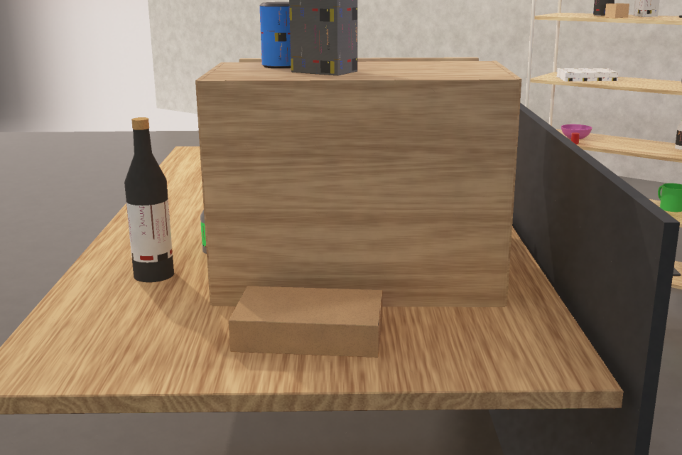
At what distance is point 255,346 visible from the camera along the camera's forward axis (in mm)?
1196

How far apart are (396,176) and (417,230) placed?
100 millimetres

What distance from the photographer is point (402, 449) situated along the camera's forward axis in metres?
2.018

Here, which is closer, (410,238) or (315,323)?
(315,323)

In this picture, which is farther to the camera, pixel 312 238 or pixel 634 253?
pixel 312 238

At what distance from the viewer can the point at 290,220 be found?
4.306 ft

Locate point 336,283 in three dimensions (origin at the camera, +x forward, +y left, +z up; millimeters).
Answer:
(1346, 8, -95)

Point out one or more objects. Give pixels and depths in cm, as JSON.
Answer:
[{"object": "bottle", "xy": [148, 210], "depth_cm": 142.6}]

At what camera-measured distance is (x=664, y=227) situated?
3.288ft

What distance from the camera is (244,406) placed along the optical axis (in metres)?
1.092

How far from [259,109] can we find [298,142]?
80 mm

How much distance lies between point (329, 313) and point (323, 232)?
0.168 meters

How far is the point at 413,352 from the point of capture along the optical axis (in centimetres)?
119.6

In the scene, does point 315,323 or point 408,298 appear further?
point 408,298

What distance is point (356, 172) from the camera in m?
1.283

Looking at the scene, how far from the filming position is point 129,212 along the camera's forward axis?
1438mm

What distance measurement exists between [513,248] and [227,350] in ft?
2.277

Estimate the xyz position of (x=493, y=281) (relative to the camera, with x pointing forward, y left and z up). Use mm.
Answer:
(1338, -259, -91)
